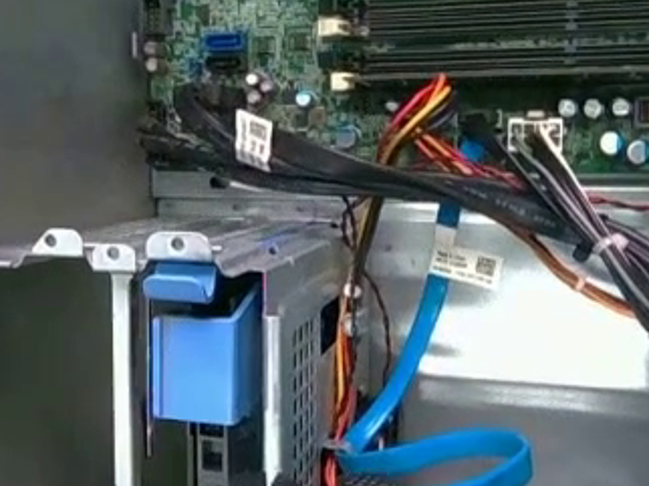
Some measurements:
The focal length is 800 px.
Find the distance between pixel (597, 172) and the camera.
Roughly 0.30 metres.

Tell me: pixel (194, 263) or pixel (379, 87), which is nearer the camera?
Pixel (194, 263).

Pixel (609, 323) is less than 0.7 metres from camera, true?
Yes.

